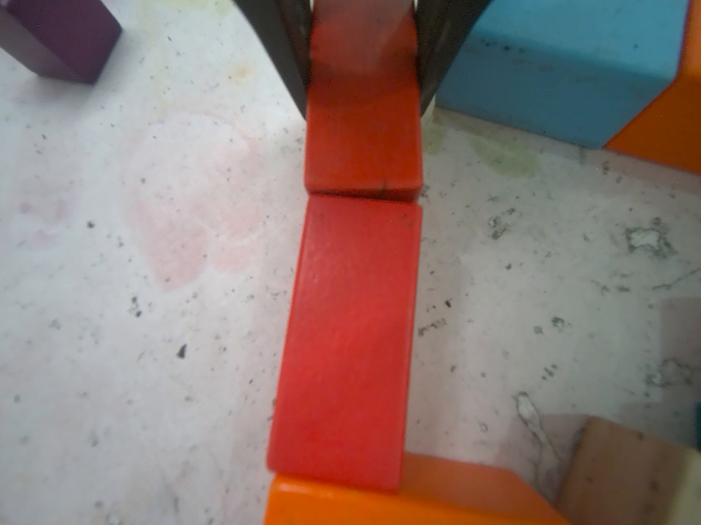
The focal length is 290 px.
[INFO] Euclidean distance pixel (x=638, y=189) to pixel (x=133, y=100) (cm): 18.7
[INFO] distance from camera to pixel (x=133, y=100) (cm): 12.3
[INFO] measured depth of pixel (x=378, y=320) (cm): 6.4
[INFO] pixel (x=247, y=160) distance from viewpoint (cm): 11.1
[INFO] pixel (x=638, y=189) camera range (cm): 9.3
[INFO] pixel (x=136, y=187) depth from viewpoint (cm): 11.3
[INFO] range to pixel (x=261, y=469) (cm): 8.6
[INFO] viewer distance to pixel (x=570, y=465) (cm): 7.7
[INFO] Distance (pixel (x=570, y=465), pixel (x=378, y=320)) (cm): 6.8
